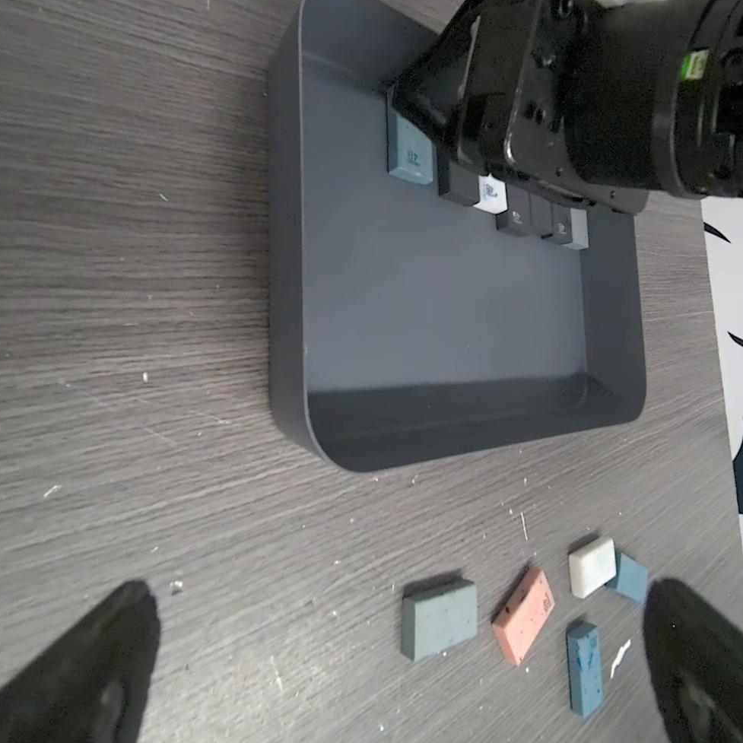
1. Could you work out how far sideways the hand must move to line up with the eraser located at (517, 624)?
right 0.073 meters
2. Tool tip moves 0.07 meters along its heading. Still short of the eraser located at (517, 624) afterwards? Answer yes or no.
yes
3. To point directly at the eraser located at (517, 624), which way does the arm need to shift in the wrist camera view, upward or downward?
down
